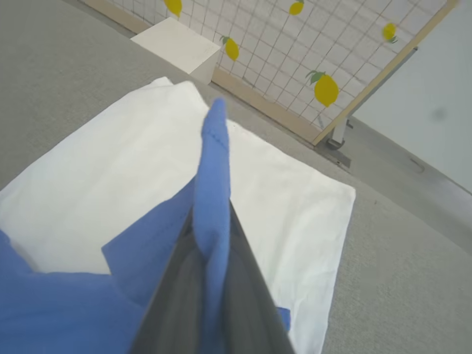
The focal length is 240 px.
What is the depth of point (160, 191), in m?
0.267
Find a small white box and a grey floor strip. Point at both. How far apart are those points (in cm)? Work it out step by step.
Small white box: pixel (178, 44), depth ≈ 79.6 cm
Grey floor strip: pixel (429, 181), depth ≈ 100.0 cm
Gap across the image ≈ 113.6 cm
Depth gap = 100.0 - 79.6 = 20.4 cm
Straight-line distance = √(gap across the image² + depth gap²) = √(113.6² + 20.4²) = 115.4 cm
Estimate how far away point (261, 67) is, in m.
0.815
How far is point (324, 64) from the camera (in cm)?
70.9
